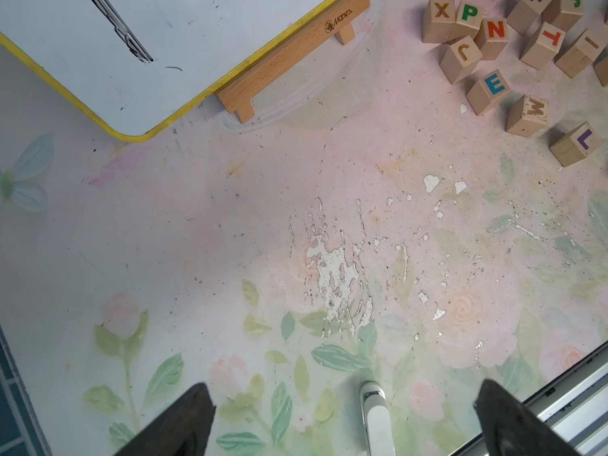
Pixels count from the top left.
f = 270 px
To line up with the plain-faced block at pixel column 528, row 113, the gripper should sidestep right.
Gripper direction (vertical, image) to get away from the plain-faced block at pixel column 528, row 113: down.
